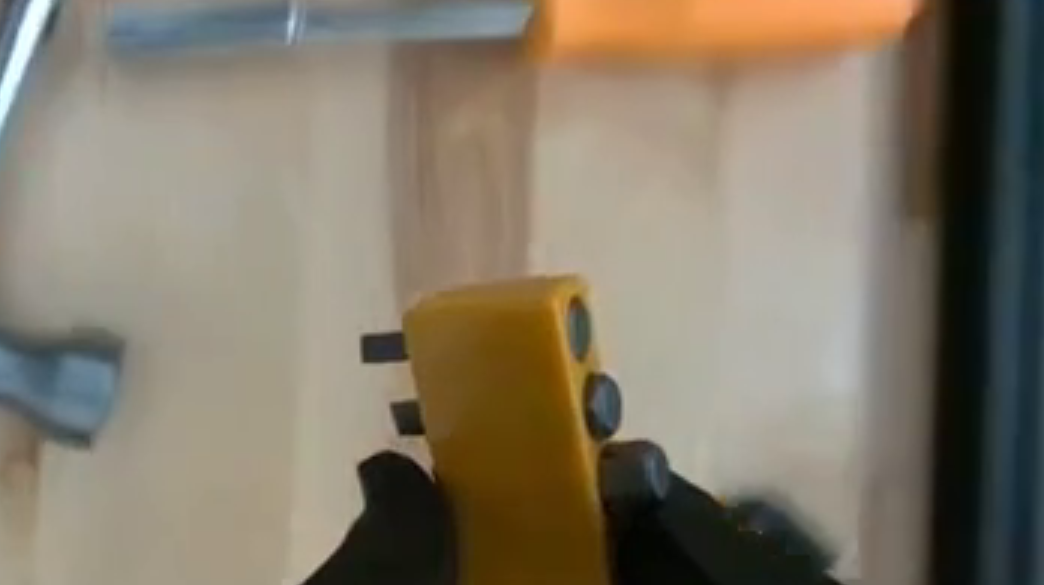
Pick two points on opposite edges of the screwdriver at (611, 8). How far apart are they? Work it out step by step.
Physical size ~ 17.0 cm
Edges: (108, 22), (921, 1)
Size in pixels = sqrt((921 - 108)**2 + (22 - 1)**2) = 813 px
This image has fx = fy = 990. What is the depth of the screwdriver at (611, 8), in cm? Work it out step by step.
Depth = focal length * physical size / size in pixels = 990 * 17.0 / 813 = 20.7 cm
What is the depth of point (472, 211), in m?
0.202
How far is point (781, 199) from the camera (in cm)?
22.3
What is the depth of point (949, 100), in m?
0.234
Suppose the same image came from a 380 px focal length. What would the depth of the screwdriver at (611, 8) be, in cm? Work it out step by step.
Depth = focal length * physical size / size in pixels = 380 * 17.0 / 813 = 7.9 cm
